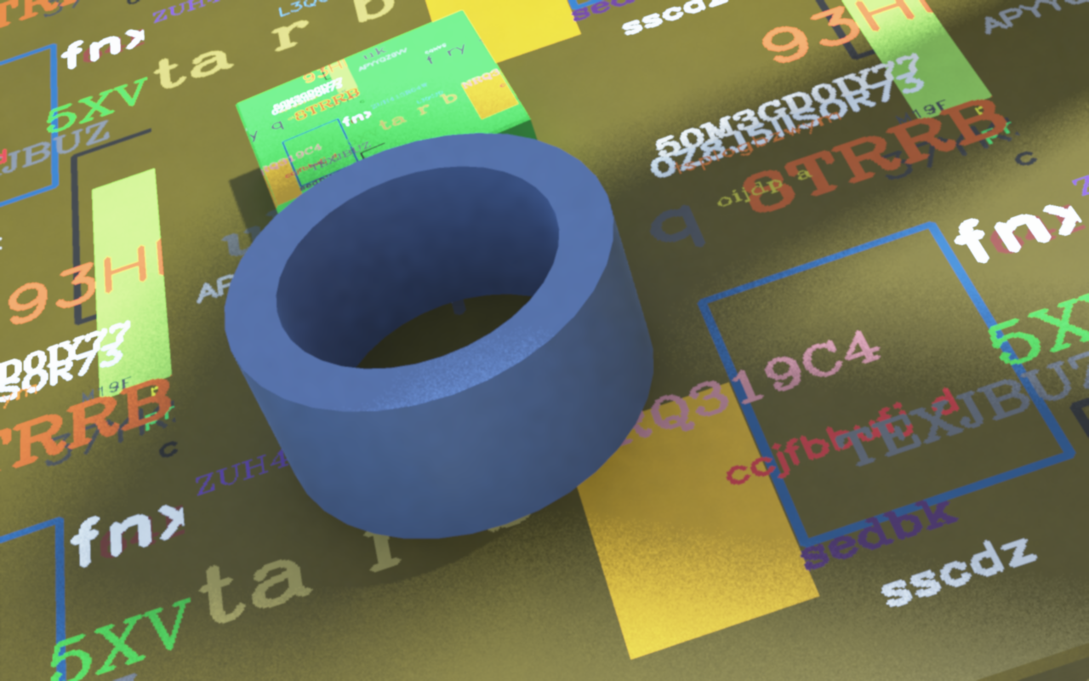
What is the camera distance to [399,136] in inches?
21.98

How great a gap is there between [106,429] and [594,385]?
0.518ft

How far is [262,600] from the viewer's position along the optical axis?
47.4 cm

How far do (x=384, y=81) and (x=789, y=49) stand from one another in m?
0.13

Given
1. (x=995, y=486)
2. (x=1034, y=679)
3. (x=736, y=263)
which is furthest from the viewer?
(x=736, y=263)

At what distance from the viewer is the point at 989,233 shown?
0.50m

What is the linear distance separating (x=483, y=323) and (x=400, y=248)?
32 mm

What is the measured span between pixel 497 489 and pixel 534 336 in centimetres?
4.3

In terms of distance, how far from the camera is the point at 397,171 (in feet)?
1.67

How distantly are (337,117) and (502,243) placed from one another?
0.282 ft

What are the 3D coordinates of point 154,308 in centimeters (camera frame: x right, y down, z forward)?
(-12.0, -1.0, 57.2)

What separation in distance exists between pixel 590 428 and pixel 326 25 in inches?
10.02

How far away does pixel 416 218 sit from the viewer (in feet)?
1.70

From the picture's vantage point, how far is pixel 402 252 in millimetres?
523

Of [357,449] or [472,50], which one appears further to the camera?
[472,50]

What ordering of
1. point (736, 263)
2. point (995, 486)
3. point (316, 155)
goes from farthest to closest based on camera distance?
point (316, 155) > point (736, 263) > point (995, 486)

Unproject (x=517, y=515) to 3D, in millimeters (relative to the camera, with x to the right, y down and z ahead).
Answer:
(-7, 44, 471)

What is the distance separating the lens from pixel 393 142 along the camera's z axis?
55.7cm

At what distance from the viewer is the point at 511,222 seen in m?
0.51

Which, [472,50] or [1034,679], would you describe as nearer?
[1034,679]

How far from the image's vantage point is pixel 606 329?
0.46 metres

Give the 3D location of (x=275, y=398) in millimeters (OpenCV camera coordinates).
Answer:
(-66, 14, 458)

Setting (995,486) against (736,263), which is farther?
(736,263)
